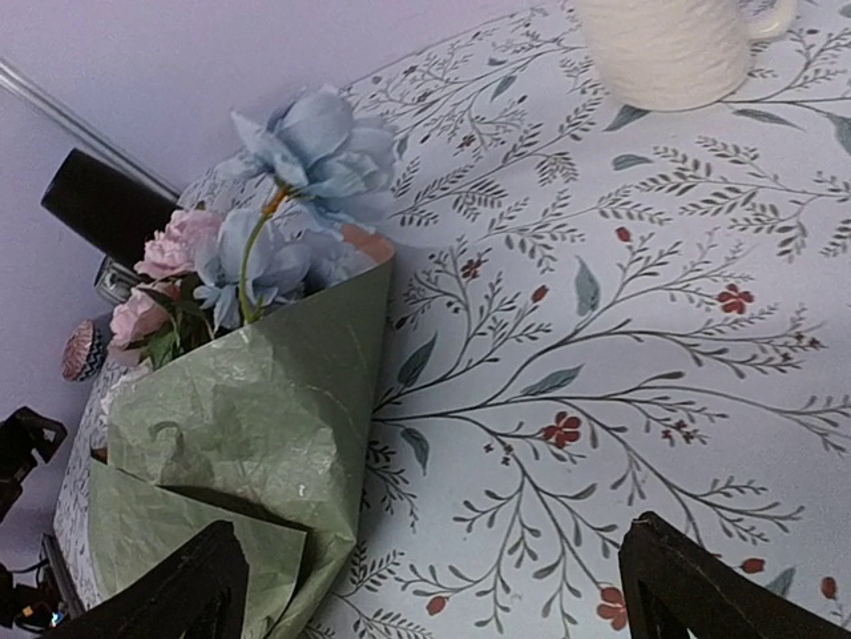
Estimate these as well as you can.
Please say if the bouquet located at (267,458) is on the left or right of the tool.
left

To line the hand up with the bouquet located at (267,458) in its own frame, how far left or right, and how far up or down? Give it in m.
left: 0.072 m and down: 0.049 m

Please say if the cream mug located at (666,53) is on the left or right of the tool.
right

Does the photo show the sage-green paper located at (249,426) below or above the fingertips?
above

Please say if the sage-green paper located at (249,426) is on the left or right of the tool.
left

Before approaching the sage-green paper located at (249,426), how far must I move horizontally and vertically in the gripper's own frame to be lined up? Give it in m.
left: 0.078 m and down: 0.032 m

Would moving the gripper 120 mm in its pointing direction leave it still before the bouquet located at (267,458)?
no

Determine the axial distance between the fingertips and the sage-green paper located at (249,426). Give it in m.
0.082 m

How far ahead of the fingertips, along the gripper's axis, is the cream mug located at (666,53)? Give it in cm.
15.4 cm

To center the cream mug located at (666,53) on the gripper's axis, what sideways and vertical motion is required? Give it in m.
right: 0.119 m and up: 0.130 m

